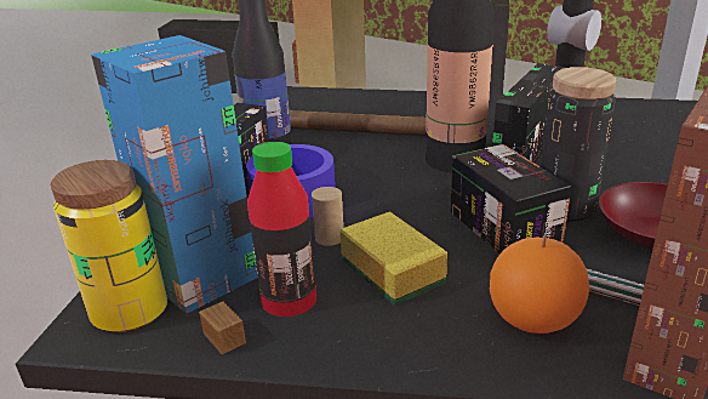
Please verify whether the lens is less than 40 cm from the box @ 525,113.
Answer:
no
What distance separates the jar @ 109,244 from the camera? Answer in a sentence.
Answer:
The camera sees the jar @ 109,244 at a depth of 52.0 cm.
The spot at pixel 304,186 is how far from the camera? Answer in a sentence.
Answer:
The spot at pixel 304,186 has a depth from the camera of 70.4 cm.
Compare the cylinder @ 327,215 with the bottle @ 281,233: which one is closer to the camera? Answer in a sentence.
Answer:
Between the cylinder @ 327,215 and the bottle @ 281,233, the lens is nearest to the bottle.
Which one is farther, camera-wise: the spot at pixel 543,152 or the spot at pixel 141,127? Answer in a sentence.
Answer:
Between the spot at pixel 141,127 and the spot at pixel 543,152, the one that lies farther from the camera is the spot at pixel 543,152.
